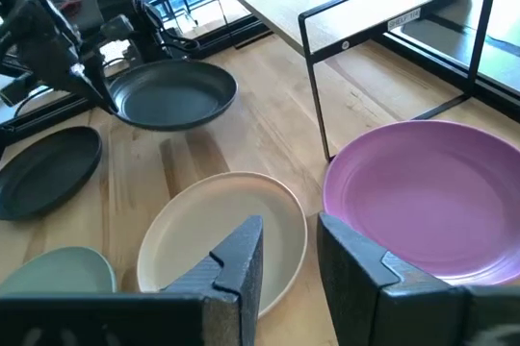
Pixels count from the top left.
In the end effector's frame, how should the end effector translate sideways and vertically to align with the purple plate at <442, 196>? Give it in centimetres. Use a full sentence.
The in-plane displacement from the gripper axis to the purple plate at <442, 196> amounts to 17.2 centimetres to the right and 7.5 centimetres down.
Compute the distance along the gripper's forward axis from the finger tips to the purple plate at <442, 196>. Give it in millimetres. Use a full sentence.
The forward distance from the fingertips along the gripper's axis to the purple plate at <442, 196> is 189 millimetres.
